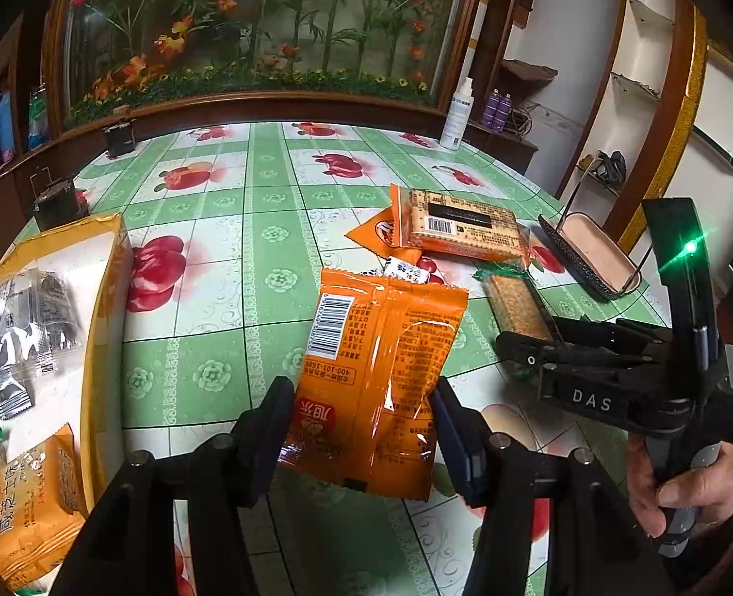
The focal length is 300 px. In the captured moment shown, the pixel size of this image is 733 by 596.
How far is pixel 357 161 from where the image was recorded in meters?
0.40

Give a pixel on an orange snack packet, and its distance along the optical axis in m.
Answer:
[378, 365], 0.112 m

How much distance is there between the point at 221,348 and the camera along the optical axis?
15.7cm

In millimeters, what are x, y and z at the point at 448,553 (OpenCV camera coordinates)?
(40, 121, 99)

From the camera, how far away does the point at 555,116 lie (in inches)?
46.28

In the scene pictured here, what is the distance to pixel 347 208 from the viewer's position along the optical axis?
290mm

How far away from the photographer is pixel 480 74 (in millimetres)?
1150

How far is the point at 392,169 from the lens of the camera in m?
0.40

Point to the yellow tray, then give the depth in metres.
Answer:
(108, 269), 0.125 metres

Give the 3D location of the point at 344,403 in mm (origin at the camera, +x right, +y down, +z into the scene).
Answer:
(-8, 40, 109)

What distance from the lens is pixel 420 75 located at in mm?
1115

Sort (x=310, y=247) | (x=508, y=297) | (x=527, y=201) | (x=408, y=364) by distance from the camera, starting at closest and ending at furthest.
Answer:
(x=408, y=364), (x=508, y=297), (x=310, y=247), (x=527, y=201)

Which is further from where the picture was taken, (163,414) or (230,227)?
(230,227)

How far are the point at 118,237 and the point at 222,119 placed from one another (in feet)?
3.56

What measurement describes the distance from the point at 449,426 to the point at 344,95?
51.86 inches

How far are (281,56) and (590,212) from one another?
151.1 centimetres

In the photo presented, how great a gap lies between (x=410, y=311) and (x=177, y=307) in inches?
5.98

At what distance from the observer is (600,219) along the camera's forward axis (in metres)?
1.03

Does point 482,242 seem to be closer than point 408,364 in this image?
No
